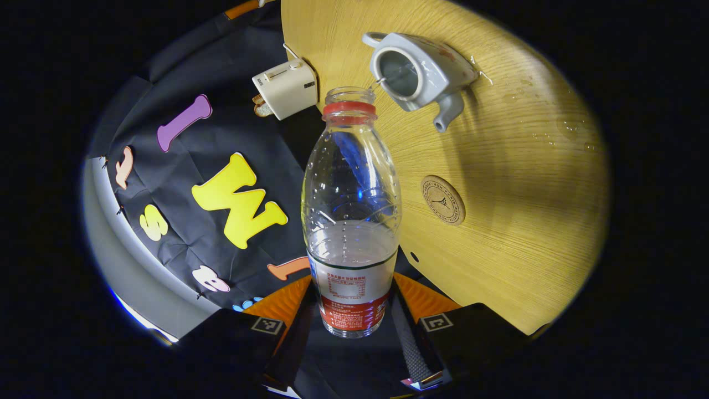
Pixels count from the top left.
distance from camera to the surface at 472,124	119 mm.
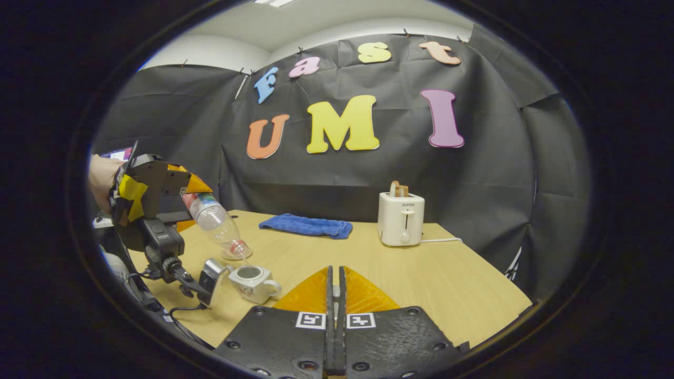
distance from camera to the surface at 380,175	662 mm.
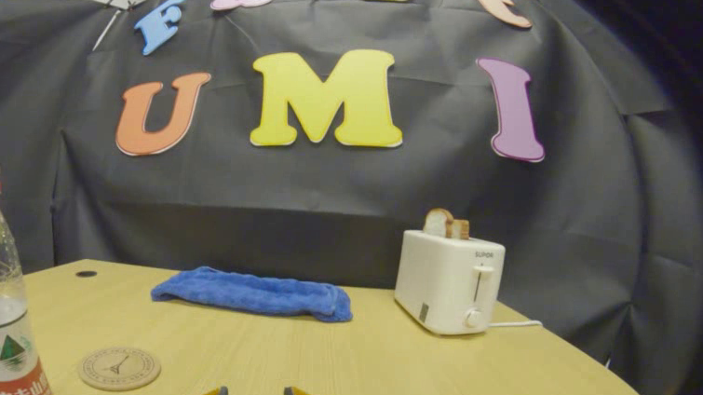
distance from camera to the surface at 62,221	617 mm.
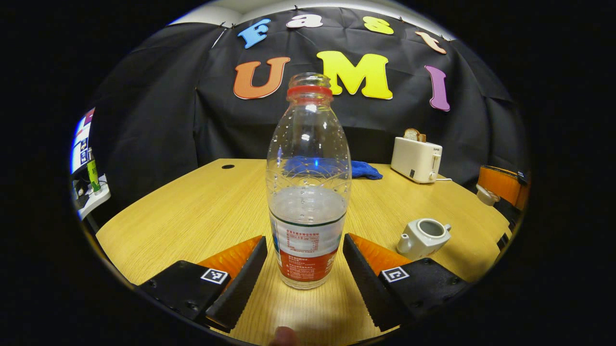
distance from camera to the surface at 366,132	621 mm.
